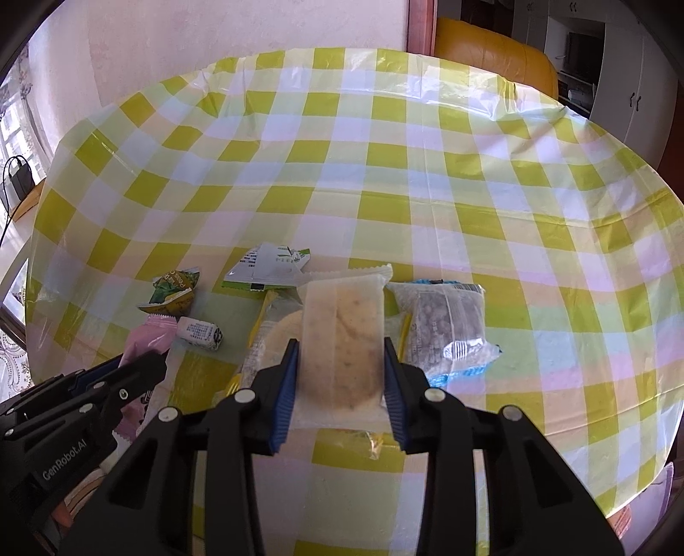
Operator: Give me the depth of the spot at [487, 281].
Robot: Maybe 0.215 m.
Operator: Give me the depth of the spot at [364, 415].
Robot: Maybe 0.093 m.
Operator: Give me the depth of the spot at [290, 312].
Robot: Maybe 0.156 m.
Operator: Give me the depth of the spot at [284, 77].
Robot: Maybe 0.357 m.
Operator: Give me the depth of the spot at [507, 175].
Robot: Maybe 0.303 m.
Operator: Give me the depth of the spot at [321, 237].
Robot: Maybe 0.249 m.
